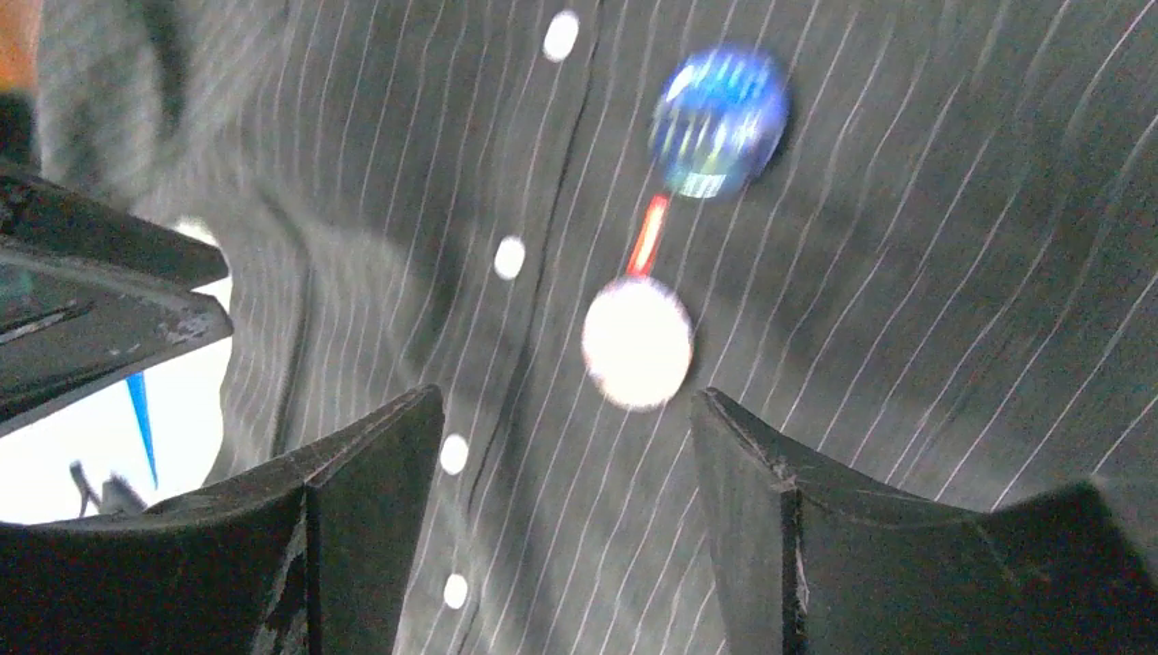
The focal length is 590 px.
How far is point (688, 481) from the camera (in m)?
0.205
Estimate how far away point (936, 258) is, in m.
0.155
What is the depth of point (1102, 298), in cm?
13.8
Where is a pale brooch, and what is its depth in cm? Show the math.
Location: (637, 341)
Endpoints: (637, 276), (637, 410)
Size in pixels = 410 − 276 = 134 px
Physical size ≈ 4.8 cm
Depth = focal length × physical size / size in pixels = 590 × 4.8 / 134 = 21.1 cm
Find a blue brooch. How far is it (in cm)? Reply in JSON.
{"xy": [720, 120], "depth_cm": 18.0}
